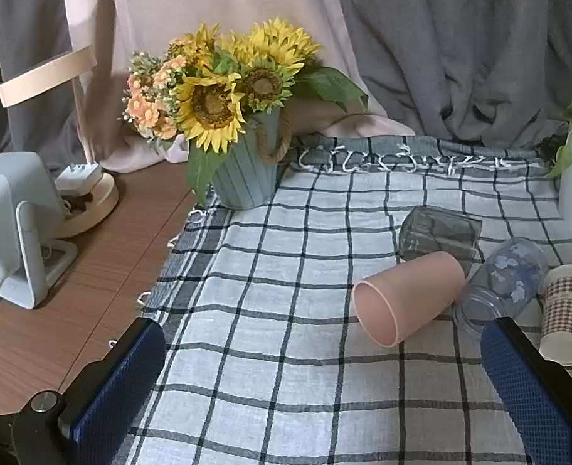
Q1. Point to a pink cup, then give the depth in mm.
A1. [406, 293], 340 millimeters

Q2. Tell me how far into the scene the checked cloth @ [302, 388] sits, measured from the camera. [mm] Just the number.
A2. 348

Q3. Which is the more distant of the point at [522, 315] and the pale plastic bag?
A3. not in frame

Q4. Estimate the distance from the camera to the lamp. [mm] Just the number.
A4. 439

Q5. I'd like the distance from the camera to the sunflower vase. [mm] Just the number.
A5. 531

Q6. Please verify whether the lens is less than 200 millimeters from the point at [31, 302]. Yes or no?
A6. no

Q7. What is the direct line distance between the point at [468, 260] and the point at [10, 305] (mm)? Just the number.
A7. 658

